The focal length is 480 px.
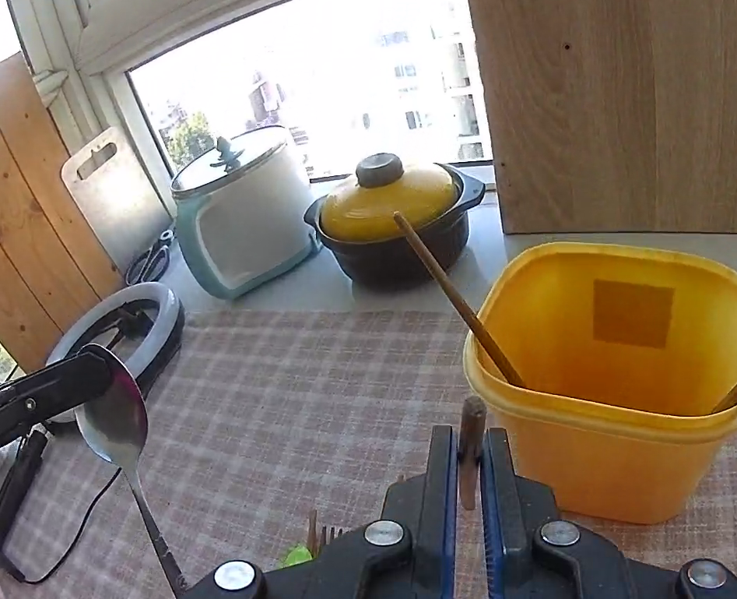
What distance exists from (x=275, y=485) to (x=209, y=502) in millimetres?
67

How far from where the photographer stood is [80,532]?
384mm

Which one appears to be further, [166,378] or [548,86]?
[166,378]

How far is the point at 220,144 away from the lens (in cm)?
55.4

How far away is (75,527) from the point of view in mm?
392

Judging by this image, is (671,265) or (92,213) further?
(92,213)

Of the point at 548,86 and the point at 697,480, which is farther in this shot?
the point at 548,86

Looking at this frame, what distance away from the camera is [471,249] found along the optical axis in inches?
20.68

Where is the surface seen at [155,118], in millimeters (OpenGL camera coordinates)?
(-395, 318, -757)

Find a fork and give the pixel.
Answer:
(324,532)

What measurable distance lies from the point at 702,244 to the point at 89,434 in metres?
0.54

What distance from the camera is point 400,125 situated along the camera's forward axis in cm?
63.8

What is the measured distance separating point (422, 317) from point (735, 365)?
0.30 meters

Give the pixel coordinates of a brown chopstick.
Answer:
[472, 450]

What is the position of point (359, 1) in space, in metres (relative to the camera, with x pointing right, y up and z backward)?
(-0.028, 0.380, -0.530)

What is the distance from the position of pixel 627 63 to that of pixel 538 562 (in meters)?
0.45

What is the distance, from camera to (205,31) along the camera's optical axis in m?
0.59

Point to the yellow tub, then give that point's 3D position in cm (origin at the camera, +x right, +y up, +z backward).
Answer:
[620, 388], at (17.4, -6.2, -29.6)

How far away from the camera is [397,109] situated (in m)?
0.62

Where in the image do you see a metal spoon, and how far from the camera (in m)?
(118, 435), 0.179 m

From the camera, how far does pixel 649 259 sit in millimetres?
233
